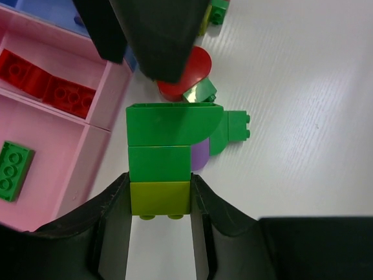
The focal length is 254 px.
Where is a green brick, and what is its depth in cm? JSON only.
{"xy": [9, 170], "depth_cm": 29.0}
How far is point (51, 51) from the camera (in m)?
0.299
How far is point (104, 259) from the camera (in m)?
0.084
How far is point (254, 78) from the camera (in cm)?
29.2
